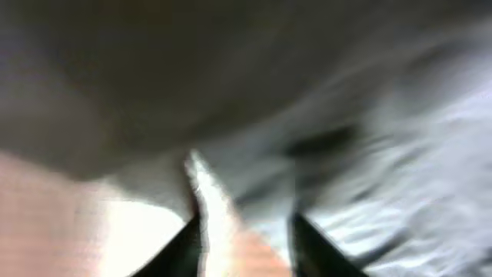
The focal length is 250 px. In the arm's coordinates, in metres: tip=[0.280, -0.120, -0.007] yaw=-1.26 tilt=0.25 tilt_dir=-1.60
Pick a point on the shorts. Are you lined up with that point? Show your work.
Shorts: at (384, 115)
Going straight down, the gripper lands at: (243, 220)
Offset right in the image ≈ 0.050 m
Offset up in the image ≈ 0.041 m
Image right, in the arm's axes = (cos(yaw), sin(yaw)) = (cos(-1.26), sin(-1.26)) = (0.306, -0.952)
Image up, in the arm's axes = (-sin(yaw), cos(yaw)) = (0.952, 0.306)
Move = offset right × image right + offset up × image up = 0.050 × (0.306, -0.952) + 0.041 × (0.952, 0.306) = (0.054, -0.035) m
New position = tip + move = (0.280, -0.120) + (0.054, -0.035) = (0.334, -0.155) m
Length of the move = √(0.054² + (-0.035)²) = 0.064 m
Lined up (within 0.02 m)? 0.064 ≥ 0.02, so no
